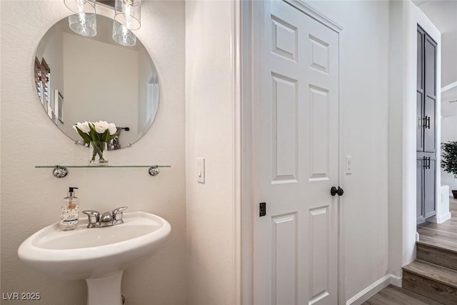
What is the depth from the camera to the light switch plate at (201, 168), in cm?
129.8
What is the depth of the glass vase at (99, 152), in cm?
120.1
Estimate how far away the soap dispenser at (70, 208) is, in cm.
110.0
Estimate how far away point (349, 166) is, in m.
1.625
